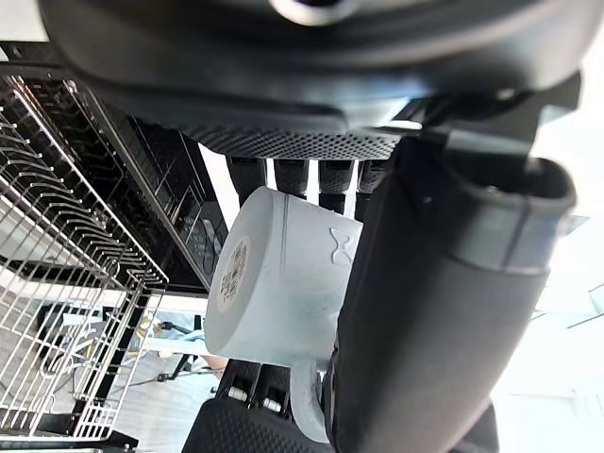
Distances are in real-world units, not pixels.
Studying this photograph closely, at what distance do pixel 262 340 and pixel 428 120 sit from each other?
0.08 meters

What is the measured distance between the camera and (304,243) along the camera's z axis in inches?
3.76

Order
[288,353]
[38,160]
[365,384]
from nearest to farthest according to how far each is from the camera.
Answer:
[365,384] → [288,353] → [38,160]

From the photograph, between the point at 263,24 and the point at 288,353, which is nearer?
the point at 263,24

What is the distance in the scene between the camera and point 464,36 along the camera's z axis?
3.7cm

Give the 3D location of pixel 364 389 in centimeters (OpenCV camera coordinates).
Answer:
(1.1, 3.3, 6.3)

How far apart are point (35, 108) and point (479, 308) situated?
0.45 m

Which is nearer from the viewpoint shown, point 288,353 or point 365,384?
point 365,384

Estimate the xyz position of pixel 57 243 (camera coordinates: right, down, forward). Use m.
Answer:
(-0.476, 0.007, 0.514)

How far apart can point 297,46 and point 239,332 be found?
0.256ft

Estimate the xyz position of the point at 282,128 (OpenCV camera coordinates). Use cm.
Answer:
(-0.6, -2.1, 5.4)

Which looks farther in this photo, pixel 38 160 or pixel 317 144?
pixel 38 160

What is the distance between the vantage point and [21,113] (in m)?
0.30

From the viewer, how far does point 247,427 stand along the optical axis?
0.466 feet

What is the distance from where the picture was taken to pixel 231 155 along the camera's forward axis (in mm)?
95

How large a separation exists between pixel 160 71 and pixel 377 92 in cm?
3.4

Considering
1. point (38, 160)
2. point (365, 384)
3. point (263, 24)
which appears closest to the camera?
point (263, 24)

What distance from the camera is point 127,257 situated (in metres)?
0.57

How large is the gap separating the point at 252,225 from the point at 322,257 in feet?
0.10

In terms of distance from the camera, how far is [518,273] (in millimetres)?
45

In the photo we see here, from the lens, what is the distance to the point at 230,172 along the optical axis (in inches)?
5.06

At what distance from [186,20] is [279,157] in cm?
5.8

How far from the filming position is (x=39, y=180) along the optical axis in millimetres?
386
